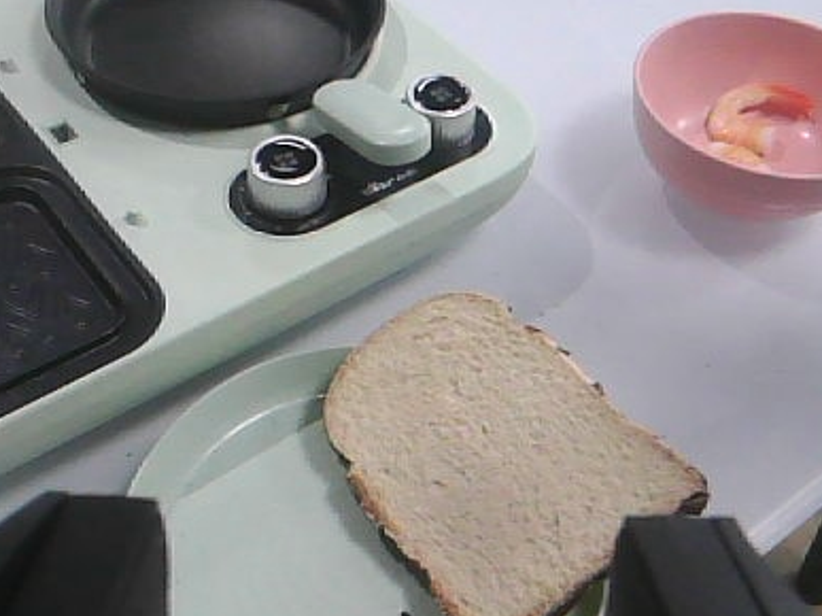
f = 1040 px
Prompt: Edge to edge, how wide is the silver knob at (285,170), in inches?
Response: 1.3 in.

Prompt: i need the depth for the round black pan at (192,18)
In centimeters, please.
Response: 54.4 cm.

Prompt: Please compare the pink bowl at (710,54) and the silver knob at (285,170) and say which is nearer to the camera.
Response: The silver knob.

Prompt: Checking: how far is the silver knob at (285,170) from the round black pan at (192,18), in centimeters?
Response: 15.5 cm.

